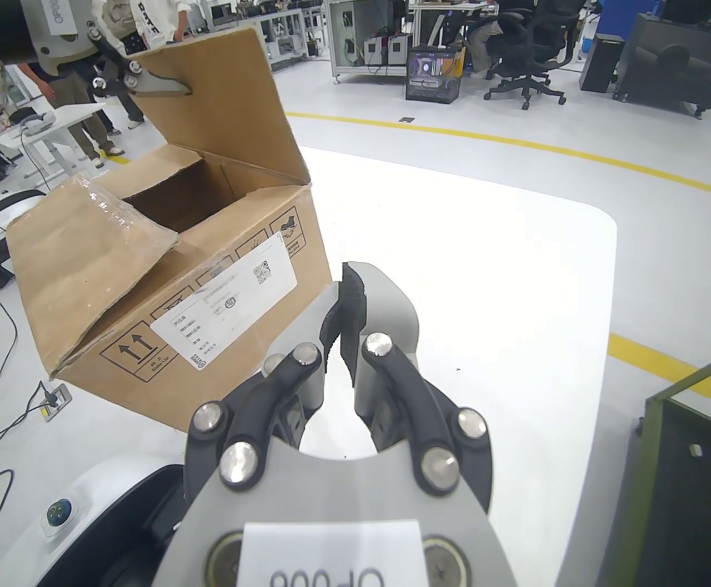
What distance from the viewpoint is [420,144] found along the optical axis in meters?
1.95

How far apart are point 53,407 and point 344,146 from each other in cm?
222.4

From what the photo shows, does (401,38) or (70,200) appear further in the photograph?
(401,38)

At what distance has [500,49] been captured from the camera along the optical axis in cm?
232.4

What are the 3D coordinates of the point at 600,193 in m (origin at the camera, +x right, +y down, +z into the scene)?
(1.437, -0.522, 1.380)

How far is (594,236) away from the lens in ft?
1.24

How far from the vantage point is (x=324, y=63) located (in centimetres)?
398.9

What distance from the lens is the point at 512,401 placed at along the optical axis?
25.9cm

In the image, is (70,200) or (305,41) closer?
(70,200)

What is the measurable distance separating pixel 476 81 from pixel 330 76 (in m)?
1.85

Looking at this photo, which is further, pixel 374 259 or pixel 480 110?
pixel 480 110

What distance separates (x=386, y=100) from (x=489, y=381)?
3043 mm

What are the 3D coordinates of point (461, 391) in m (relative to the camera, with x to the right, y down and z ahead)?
(0.120, 0.109, 0.271)

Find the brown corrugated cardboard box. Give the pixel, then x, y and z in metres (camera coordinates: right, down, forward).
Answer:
(183, 267), at (-0.122, -0.014, 0.201)

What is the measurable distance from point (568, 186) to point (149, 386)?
6.617 feet

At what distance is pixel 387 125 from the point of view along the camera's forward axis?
2224 millimetres

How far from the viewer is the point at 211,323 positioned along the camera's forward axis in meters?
0.23

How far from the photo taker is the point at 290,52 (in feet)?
13.43
